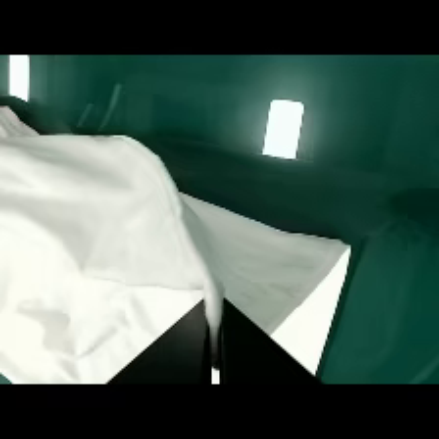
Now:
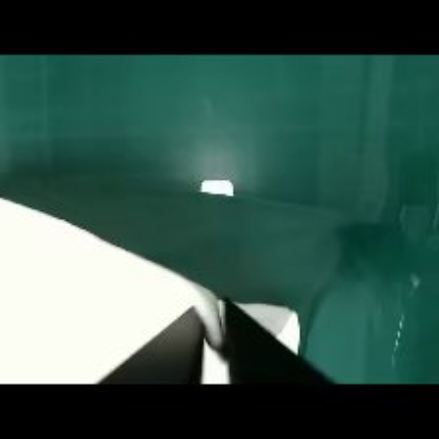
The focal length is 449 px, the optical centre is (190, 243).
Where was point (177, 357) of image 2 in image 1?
on the gripper
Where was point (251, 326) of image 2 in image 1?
on the gripper
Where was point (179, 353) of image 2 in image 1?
on the gripper
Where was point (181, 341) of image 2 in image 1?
on the gripper
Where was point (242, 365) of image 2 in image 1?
on the gripper
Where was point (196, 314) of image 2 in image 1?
on the gripper
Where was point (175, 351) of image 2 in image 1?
on the gripper
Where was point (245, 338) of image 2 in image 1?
on the gripper
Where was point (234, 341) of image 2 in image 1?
on the gripper
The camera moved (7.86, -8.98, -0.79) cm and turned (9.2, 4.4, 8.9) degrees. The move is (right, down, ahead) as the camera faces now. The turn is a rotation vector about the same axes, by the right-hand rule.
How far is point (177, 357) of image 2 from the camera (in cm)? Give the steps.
In image 1: it moves with the camera, so can't triangulate
Depth by eye ≈ 11.8 cm
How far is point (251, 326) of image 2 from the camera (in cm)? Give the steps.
In image 1: it moves with the camera, so can't triangulate
Depth by eye ≈ 13.9 cm
